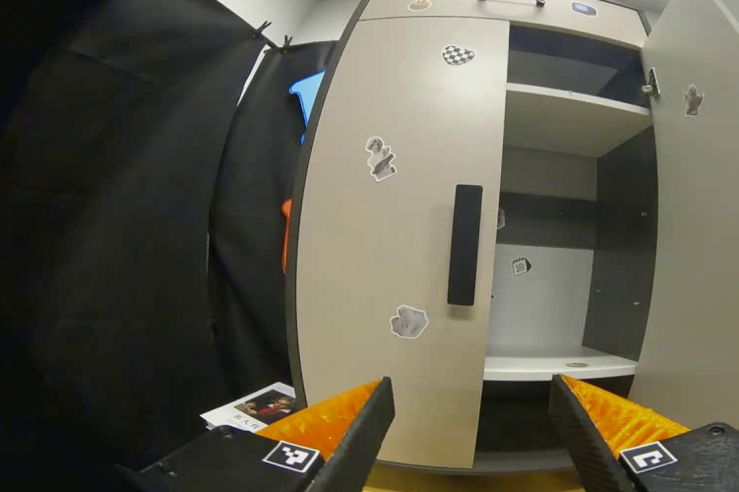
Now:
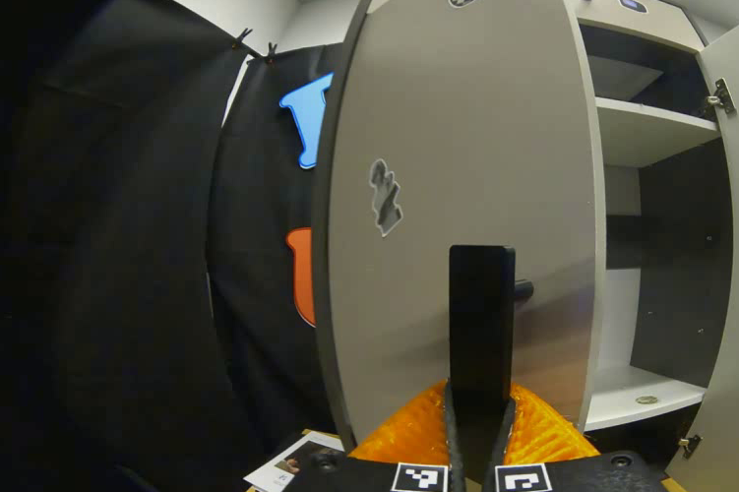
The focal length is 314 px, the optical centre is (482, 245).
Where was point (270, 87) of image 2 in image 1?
[282, 74]
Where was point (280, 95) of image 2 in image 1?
[291, 83]
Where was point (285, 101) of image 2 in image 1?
[294, 88]
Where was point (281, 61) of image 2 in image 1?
[295, 52]
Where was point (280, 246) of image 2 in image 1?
[276, 213]
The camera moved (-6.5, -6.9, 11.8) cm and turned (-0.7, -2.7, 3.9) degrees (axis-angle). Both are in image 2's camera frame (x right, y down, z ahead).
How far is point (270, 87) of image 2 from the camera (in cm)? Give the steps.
Same point in image 1: (282, 74)
Lens distortion: too large to triangulate
Estimated depth ~ 53.8 cm
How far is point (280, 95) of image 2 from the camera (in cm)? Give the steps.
Same point in image 1: (291, 83)
Lens distortion: too large to triangulate
Estimated depth ~ 54.6 cm
